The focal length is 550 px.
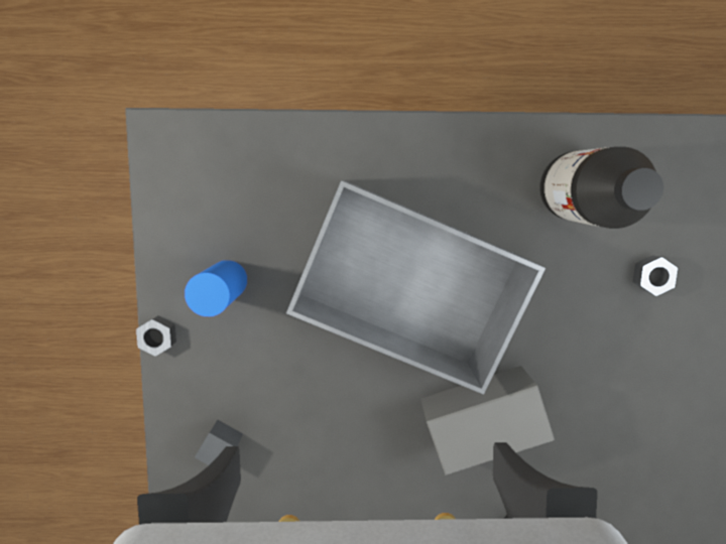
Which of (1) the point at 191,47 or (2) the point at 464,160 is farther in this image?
(1) the point at 191,47

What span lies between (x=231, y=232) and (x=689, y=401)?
495 mm

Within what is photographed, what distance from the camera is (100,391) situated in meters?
1.464

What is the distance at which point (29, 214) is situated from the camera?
1.383 m

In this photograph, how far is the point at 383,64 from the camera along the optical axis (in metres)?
1.320

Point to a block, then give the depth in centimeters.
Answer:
(486,419), 50.9 centimeters

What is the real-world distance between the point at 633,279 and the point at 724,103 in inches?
42.55

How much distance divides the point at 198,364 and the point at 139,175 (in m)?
0.194

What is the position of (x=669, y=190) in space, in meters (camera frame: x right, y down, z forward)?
(0.294, -0.078, 0.529)

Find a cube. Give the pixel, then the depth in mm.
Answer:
(218, 441), 541 mm

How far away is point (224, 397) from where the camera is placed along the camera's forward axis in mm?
566

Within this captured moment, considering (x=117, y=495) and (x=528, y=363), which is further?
(x=117, y=495)

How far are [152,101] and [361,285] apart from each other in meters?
1.035

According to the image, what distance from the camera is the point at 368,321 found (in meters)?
0.549

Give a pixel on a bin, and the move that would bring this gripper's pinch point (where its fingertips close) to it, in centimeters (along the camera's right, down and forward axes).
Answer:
[413,287], offset (4.9, -4.6, 36.5)

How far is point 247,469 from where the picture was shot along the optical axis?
580 mm

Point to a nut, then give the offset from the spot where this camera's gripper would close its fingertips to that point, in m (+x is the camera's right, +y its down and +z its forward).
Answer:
(147, 340), offset (-0.215, 0.006, 0.369)

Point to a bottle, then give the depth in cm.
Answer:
(601,186), 42.0 cm

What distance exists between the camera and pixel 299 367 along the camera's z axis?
22.05 inches

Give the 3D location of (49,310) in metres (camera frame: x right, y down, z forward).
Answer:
(-0.811, 0.101, 1.426)

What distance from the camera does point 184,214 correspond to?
21.02 inches

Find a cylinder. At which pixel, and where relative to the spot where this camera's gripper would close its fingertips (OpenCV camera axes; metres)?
(216, 288), offset (-0.127, -0.047, 0.294)

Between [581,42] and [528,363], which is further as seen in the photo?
[581,42]
